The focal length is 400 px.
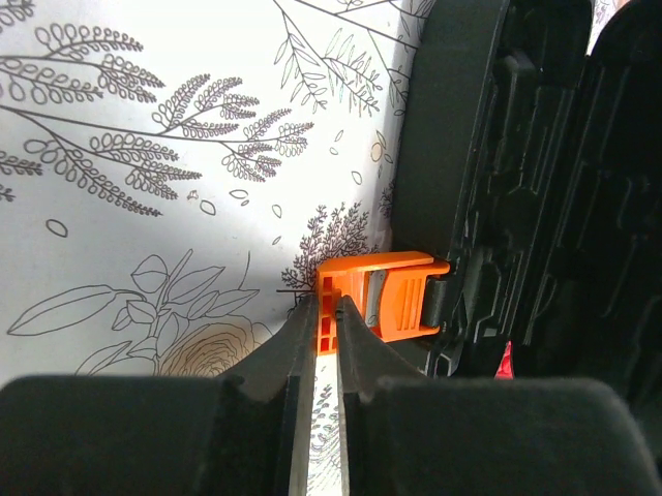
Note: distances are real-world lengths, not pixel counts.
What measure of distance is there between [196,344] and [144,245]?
0.116ft

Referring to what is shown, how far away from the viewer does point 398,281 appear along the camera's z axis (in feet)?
0.505

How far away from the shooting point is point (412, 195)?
0.525 feet

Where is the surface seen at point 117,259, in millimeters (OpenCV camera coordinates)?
(-49, 1, 90)

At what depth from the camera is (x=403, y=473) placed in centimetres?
2.9

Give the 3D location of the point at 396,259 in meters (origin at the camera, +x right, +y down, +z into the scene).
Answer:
(0.024, 0.002, 0.153)

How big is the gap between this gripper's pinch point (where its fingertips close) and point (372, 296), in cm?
2.5

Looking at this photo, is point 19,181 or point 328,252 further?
point 328,252

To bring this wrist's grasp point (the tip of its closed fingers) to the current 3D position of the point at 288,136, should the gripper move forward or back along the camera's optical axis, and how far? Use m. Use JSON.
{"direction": "back", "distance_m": 0.032}

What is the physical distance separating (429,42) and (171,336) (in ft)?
0.431

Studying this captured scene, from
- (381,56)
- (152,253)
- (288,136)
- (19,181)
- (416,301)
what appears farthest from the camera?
(416,301)

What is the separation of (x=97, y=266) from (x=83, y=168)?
0.070ft

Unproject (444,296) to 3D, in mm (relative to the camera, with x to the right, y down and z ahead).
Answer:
(43, 17, 159)

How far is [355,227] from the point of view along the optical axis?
158 mm

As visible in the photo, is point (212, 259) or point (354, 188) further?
point (354, 188)

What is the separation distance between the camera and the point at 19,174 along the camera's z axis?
0.071 meters

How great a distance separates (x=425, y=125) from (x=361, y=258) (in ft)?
0.182

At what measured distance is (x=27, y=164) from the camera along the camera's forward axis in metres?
0.072

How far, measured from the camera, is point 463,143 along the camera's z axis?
0.140 metres

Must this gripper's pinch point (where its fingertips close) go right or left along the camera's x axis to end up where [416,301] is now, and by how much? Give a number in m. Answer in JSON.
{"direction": "right", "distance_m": 0.036}

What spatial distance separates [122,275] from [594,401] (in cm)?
9.2

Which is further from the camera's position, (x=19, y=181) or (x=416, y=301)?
(x=416, y=301)

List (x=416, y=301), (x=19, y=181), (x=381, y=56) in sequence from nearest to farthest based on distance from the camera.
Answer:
(x=19, y=181)
(x=381, y=56)
(x=416, y=301)

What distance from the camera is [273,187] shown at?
119 mm

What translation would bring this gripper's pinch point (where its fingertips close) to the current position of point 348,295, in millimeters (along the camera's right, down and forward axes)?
(9, -3, 2)

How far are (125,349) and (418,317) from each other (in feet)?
0.354

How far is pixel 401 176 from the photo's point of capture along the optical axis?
16.2 centimetres
